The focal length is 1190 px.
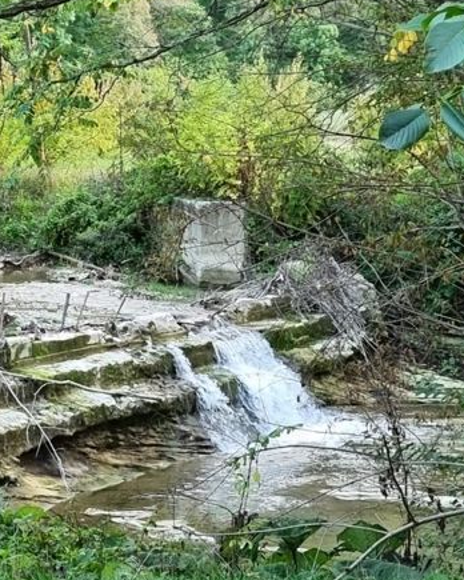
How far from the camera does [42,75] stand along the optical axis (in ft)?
19.4

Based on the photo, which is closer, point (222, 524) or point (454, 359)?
point (454, 359)

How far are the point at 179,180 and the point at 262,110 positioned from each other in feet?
25.9

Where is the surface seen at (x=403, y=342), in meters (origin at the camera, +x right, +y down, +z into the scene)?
(0.98, 0.30, 6.80)

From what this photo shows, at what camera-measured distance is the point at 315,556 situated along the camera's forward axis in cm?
561

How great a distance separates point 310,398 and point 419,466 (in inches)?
235

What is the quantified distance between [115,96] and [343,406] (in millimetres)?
9385

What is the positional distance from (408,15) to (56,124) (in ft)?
6.72

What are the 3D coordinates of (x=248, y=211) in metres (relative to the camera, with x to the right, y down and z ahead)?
(0.10, -0.45, 6.77)

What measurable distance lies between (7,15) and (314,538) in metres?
4.29

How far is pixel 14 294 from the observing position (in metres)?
15.2

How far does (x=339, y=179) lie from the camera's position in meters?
6.63

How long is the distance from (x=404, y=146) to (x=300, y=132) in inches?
180

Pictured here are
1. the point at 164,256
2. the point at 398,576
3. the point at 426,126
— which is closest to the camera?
the point at 426,126

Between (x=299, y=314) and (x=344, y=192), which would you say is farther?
(x=299, y=314)

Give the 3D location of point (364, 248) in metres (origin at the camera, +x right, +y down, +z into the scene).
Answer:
(0.72, -0.22, 6.46)

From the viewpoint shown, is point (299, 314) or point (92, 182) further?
point (92, 182)

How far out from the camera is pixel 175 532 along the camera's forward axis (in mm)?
8109

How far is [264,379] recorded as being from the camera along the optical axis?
12695 mm

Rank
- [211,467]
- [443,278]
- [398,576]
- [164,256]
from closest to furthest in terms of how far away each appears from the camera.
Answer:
[398,576], [443,278], [211,467], [164,256]

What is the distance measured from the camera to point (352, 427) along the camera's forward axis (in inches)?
456

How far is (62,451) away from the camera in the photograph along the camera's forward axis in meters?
10.3

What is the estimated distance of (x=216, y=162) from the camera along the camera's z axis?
28.5ft
